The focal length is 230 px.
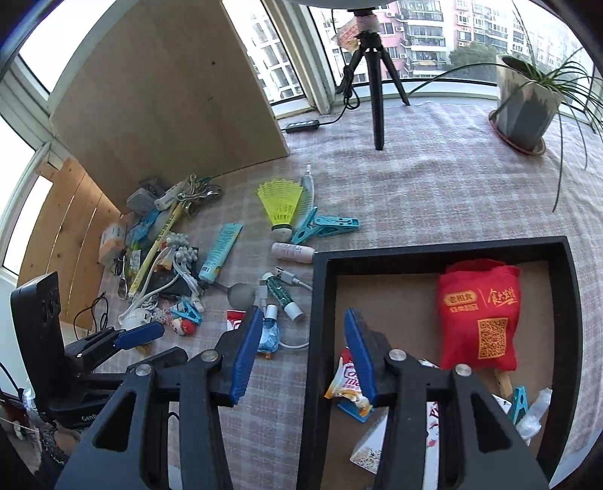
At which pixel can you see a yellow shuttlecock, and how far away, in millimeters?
(281, 204), 301 millimeters

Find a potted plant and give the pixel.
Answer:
(524, 106)

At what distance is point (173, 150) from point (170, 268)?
23.9 centimetres

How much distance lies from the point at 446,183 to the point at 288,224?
230 mm

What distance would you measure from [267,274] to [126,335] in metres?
0.186

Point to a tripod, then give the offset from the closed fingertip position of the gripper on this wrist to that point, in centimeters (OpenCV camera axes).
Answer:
(375, 79), offset (10.4, -28.4, 12.6)

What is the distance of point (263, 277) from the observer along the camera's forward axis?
28.8 centimetres

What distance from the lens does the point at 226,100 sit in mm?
299

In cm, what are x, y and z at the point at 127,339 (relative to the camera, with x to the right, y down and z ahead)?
(-18.1, 9.2, 17.7)

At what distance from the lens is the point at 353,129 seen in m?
0.367

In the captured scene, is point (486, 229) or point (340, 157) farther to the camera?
point (340, 157)

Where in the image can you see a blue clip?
[519, 403]

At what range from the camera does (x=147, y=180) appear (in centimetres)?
43.6

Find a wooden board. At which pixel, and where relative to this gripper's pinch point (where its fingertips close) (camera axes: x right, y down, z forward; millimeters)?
[170, 94], offset (-227, -303, 151)

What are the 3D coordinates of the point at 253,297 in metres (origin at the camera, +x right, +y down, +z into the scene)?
(-0.064, 0.062, 0.296)

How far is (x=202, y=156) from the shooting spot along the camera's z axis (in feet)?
1.283

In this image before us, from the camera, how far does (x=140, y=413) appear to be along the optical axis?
43 millimetres

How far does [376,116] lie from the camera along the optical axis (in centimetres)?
29.5

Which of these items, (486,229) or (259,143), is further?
(259,143)

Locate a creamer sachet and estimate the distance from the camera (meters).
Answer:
(349,385), 0.195 meters

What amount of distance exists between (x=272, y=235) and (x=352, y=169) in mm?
156

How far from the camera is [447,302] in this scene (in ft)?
0.605

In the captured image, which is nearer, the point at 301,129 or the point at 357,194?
the point at 357,194
